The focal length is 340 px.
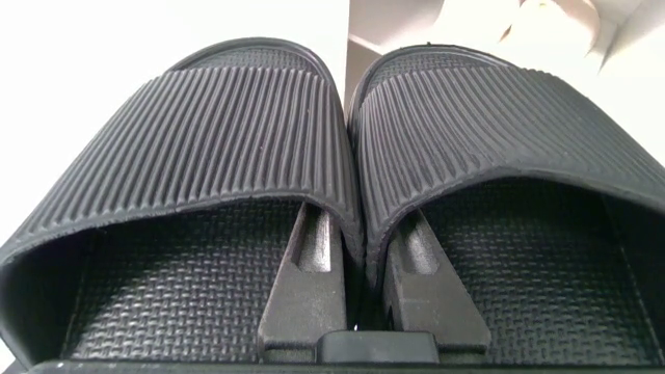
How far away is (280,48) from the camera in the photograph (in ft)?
0.477

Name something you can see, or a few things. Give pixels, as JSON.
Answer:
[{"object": "black slippers", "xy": [239, 135]}]
